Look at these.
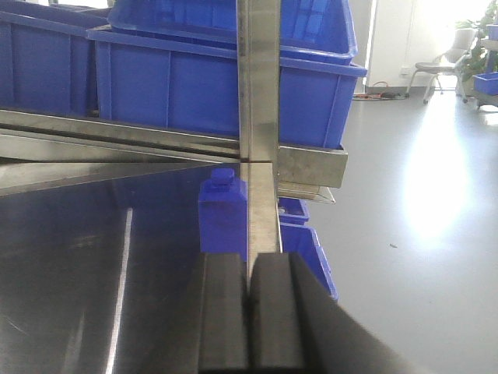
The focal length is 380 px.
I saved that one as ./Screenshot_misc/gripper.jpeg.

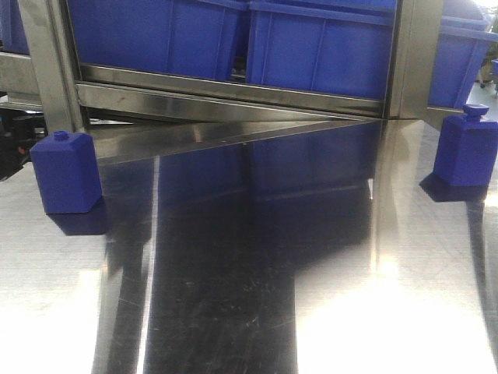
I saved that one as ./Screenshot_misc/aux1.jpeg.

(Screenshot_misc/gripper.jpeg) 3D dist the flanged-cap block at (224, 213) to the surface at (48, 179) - 35.3 centimetres.
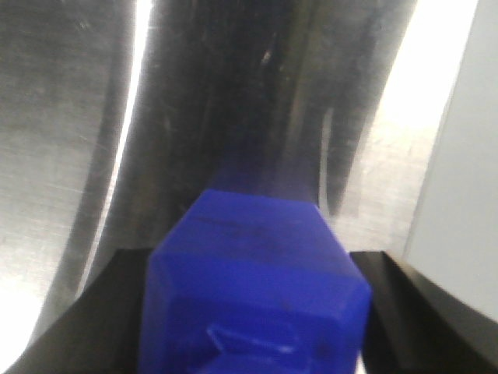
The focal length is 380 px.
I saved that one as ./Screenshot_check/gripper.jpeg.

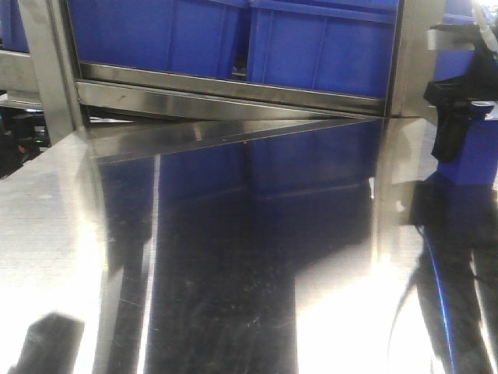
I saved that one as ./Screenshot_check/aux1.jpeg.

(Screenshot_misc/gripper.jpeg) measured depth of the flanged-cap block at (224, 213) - 35.7 centimetres.
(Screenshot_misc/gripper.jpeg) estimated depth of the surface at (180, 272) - 36.1 centimetres.
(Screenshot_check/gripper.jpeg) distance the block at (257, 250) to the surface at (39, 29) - 10.9 centimetres.
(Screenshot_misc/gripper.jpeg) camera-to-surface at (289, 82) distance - 65.5 centimetres.
